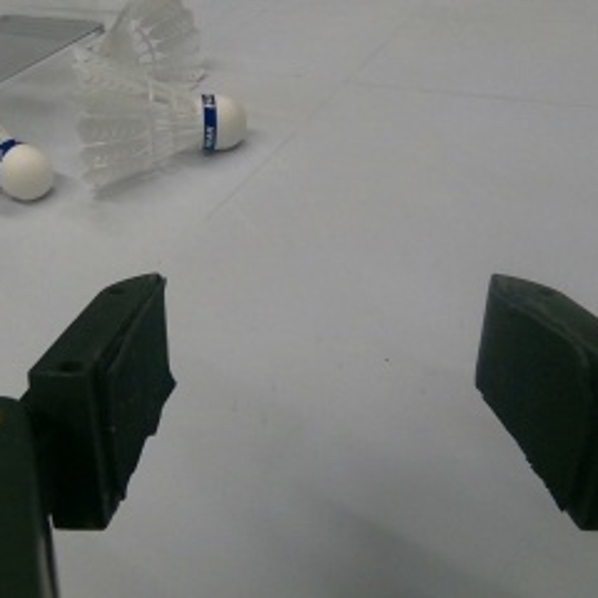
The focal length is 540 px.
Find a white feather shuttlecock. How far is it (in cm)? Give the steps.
Location: (148, 120)
Endpoints: (78, 125), (245, 118)
Size in pixels = √((245 − 78)² + (125 − 118)²) = 167 px
True size ≈ 7.6 cm
Distance from the camera = focal length × true size / size in pixels = 540 × 7.6 / 167 = 24.6 cm
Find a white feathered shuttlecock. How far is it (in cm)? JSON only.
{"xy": [150, 41], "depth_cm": 32.5}
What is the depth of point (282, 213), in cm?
22.6
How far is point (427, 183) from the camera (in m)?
0.23
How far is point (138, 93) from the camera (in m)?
0.24
